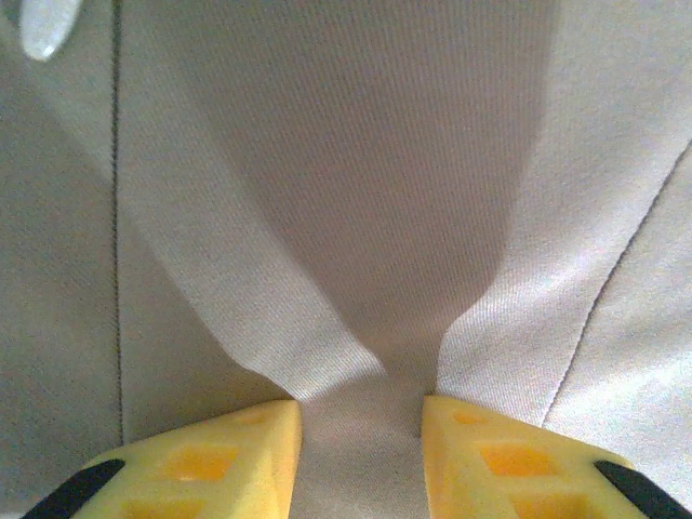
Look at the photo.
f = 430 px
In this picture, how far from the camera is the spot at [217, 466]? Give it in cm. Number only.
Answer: 7.1
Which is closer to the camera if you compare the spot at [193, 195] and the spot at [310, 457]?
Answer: spot at [193, 195]
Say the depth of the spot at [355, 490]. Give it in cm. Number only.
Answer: 10.3
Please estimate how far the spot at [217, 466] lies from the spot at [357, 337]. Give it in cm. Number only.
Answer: 3.4
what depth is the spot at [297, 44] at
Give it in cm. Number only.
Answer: 6.6
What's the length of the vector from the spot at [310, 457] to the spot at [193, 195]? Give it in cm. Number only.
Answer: 6.4
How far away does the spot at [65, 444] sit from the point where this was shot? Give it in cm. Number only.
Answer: 8.3
